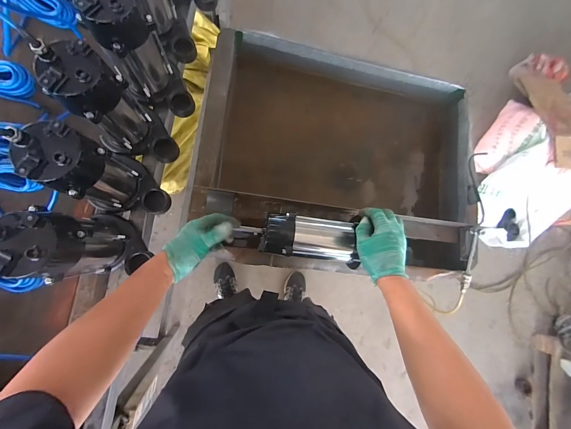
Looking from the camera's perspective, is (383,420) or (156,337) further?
(156,337)

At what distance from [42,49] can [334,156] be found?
0.70 metres

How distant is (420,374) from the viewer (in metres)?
0.39

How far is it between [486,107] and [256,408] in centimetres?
228.5

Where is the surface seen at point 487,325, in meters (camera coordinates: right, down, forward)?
(1.182, 0.646, 1.564)

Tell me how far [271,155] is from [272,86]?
0.21 m

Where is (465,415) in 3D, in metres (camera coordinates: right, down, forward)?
(0.225, 0.249, 0.335)

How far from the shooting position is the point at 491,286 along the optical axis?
167.3 cm

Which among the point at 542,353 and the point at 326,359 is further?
the point at 542,353

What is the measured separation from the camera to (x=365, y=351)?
1.48 meters

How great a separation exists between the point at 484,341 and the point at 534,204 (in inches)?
33.60

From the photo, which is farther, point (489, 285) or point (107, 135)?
point (489, 285)

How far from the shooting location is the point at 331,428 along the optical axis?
0.24 meters

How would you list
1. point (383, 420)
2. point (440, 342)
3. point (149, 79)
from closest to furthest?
point (383, 420), point (440, 342), point (149, 79)

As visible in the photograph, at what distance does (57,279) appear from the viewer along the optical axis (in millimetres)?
395

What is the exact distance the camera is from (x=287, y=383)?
27.8 centimetres

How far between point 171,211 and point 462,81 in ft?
6.55

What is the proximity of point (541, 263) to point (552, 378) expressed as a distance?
643 millimetres

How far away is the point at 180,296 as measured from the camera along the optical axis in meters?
1.33

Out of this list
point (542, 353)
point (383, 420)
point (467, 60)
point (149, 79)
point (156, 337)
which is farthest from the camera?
point (467, 60)

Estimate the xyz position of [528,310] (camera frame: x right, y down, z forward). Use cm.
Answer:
(144.8, 57.1, 158.8)

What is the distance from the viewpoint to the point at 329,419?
248 millimetres

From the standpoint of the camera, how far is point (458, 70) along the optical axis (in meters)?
1.75
